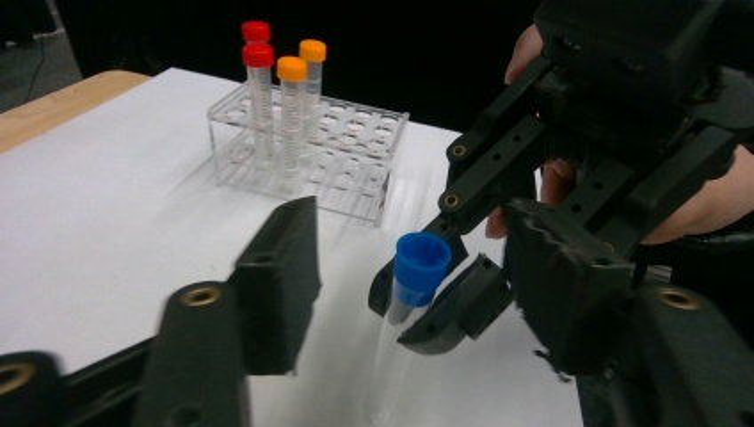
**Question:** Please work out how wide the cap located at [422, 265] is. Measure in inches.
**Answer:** 0.6 in

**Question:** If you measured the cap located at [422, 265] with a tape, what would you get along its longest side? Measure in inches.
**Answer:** 0.9 in

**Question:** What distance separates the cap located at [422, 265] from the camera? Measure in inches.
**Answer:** 4.5 in

